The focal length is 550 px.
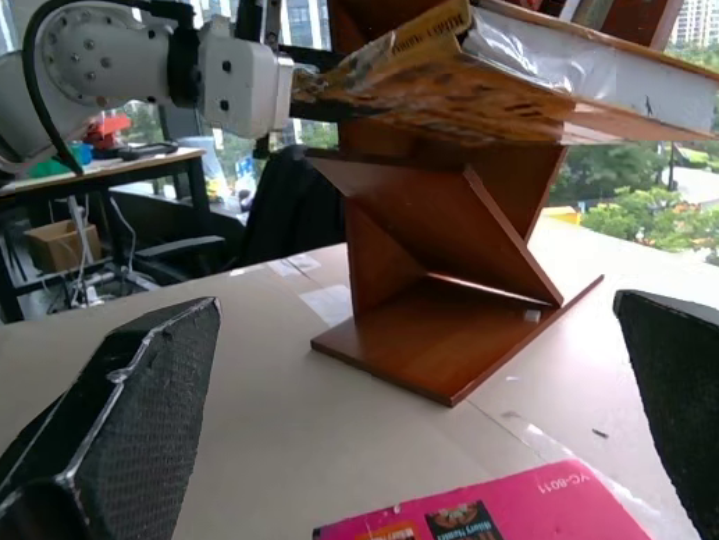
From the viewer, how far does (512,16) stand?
196 mm

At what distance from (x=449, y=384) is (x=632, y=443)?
0.128 metres

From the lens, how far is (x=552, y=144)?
17.22 inches

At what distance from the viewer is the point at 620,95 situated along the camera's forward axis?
24.1 cm

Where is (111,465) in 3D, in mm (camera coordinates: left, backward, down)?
(28, -62, 22)

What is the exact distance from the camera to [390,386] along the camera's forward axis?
0.440 metres

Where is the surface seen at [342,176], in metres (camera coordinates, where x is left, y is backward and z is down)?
(0.015, -0.479, -0.082)

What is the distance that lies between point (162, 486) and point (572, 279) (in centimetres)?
57.0

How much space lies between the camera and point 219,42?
0.287 m

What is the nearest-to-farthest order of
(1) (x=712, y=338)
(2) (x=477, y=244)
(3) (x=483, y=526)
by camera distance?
(1) (x=712, y=338) → (3) (x=483, y=526) → (2) (x=477, y=244)

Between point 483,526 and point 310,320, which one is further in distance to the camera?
point 310,320

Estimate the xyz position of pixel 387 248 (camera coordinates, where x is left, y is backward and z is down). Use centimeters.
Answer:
(-2.9, -57.6, -2.3)

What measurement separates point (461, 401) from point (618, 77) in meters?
0.256

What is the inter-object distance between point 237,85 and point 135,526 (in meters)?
0.260

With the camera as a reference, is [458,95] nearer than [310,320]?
Yes

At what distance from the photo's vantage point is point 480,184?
15.28 inches

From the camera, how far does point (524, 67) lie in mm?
208

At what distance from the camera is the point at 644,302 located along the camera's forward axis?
0.091m

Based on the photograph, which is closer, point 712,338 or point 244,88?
point 712,338

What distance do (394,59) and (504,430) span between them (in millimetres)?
261

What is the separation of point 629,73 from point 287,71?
173 mm

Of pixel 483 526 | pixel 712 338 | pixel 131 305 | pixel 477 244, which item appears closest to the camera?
pixel 712 338

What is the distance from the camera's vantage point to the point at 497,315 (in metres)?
0.520
